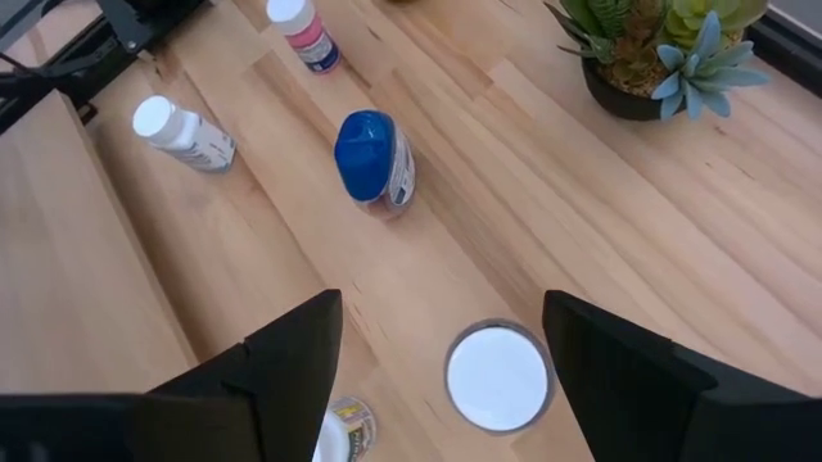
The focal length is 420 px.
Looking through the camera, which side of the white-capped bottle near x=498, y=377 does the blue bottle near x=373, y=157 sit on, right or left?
Left
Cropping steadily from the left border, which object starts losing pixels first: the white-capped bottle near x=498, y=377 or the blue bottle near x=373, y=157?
The blue bottle
